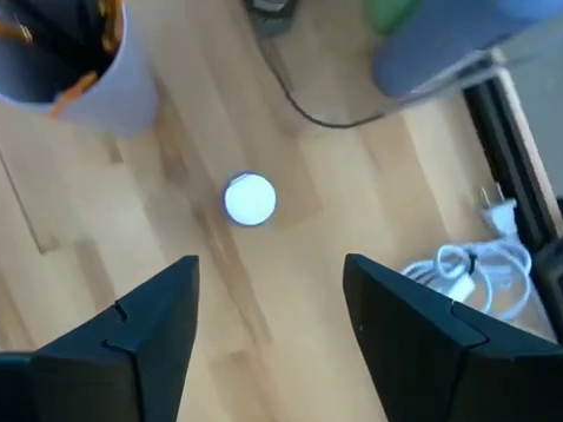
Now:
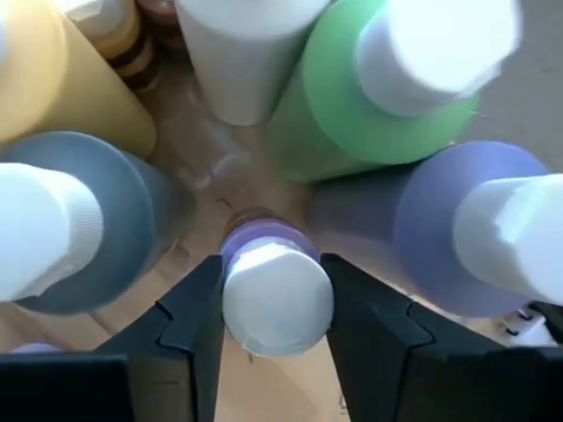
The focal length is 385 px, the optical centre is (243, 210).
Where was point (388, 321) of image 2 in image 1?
on the gripper
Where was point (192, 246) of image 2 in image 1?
[282, 45]
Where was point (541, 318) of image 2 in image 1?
[513, 206]
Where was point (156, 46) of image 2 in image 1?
out of view
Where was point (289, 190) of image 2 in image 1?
[369, 36]
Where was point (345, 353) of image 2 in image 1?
on the gripper
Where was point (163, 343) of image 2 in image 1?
on the gripper
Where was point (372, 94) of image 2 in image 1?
out of view
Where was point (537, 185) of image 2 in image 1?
out of view
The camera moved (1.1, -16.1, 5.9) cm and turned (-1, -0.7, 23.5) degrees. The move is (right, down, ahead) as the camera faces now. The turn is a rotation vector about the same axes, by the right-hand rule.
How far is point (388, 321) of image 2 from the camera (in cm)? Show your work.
Same point in image 1: it moves with the camera, so can't triangulate
Estimated depth ≈ 6.8 cm
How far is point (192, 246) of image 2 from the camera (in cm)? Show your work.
Same point in image 1: (282, 45)
Lens distortion: small
Without the rotation = (282, 45) rotated by (1, 0.7, -23.5) degrees = (216, 34)
Parallax in y = 34 − 246 = -212 px
Pixels from centre = 34 − 210 = -176 px
Depth = (focal length × move down − pixels from centre × move ahead) ÷ parallax = (385 × (-16.1) − (-176) × 5.9) ÷ (-212) = (-6198.5 − (-1038.4)) ÷ (-212) = -5160.1 ÷ (-212) = 24.3 cm
